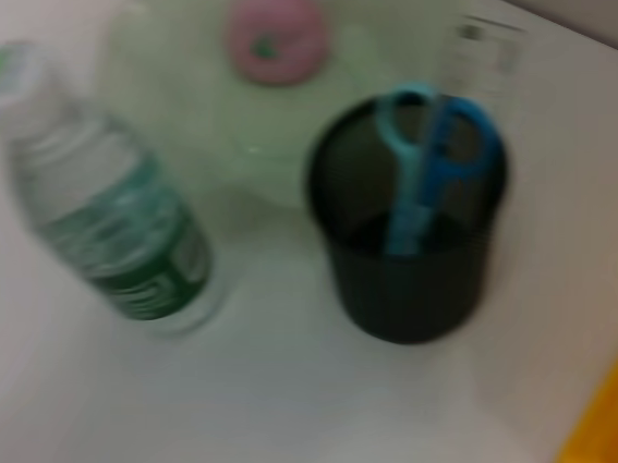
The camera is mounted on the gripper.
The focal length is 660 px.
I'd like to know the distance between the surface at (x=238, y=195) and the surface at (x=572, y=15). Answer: 24.0 cm
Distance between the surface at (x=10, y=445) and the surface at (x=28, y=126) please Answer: 19.0 cm
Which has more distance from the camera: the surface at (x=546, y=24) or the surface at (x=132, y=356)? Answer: The surface at (x=546, y=24)
